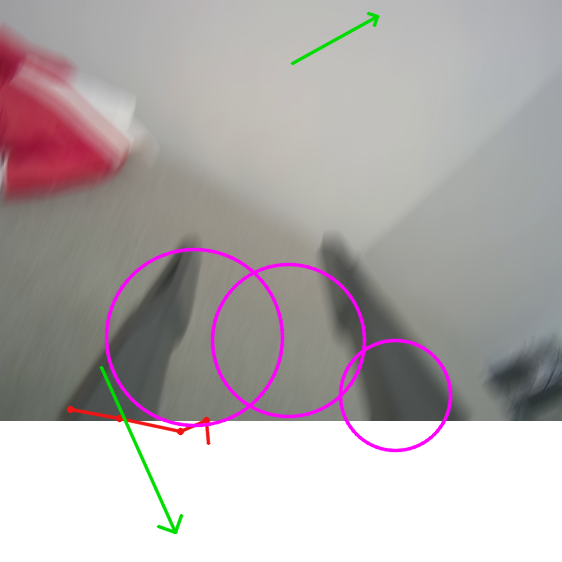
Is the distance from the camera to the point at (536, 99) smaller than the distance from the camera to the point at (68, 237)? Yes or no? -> no
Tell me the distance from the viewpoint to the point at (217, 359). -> Close to 8.4 inches.
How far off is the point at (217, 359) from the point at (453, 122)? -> I get 22.4 inches.
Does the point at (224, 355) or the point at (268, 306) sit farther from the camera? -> The point at (268, 306) is deeper.
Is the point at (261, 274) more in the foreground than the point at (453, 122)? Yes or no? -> yes
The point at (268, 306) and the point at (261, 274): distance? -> Roughly 1.3 inches in a straight line.
